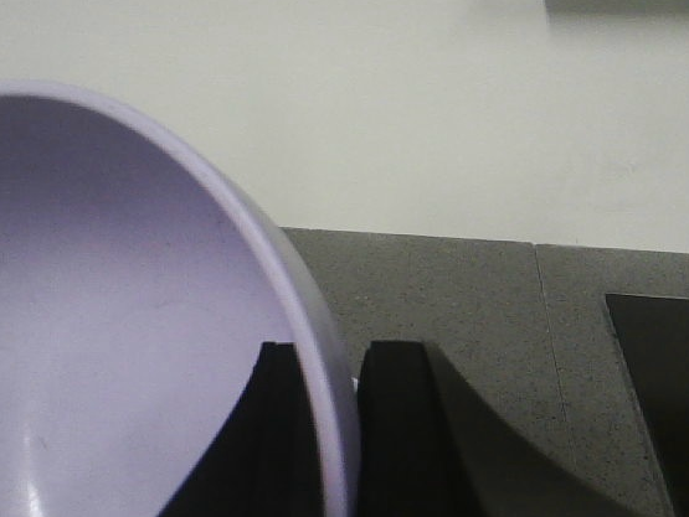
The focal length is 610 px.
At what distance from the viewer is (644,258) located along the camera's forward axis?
68.8cm

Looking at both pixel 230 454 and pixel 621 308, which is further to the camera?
pixel 621 308

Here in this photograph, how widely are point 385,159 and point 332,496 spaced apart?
0.652 meters

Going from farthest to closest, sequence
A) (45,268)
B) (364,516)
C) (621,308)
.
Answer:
(621,308)
(45,268)
(364,516)

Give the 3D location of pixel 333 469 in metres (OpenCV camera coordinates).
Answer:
(-0.001, 0.027, 0.082)

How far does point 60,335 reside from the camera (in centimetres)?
16.0

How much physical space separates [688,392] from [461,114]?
34.5cm

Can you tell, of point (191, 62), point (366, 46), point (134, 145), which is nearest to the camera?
point (134, 145)

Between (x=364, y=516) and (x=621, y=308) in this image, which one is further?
(x=621, y=308)

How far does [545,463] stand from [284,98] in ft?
2.174

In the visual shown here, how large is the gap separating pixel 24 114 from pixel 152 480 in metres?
0.091

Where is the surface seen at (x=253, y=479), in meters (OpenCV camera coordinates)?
(-0.011, 0.027, 0.078)

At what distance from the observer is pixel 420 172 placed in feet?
2.337

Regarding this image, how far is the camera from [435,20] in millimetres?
627

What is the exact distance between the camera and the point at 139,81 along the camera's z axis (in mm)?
726

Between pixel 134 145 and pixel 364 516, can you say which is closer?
pixel 364 516

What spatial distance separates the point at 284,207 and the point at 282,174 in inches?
1.79

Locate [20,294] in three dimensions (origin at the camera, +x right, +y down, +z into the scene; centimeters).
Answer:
(-8.0, 0.9, 15.5)

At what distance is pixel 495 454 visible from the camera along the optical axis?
7.9cm

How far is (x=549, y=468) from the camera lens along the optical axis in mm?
77

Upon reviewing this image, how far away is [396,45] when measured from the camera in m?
0.647

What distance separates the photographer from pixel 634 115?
63.4cm

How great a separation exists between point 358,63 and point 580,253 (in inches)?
12.96
